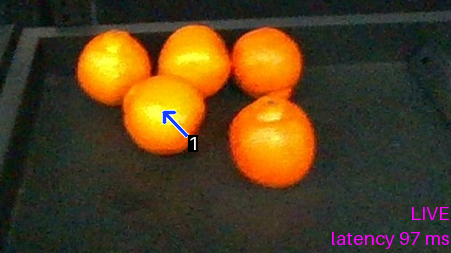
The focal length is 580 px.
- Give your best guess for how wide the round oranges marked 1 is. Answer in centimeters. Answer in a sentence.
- I'd say 9.6cm.
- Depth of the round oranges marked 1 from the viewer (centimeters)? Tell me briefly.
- About 64.0cm from the camera.
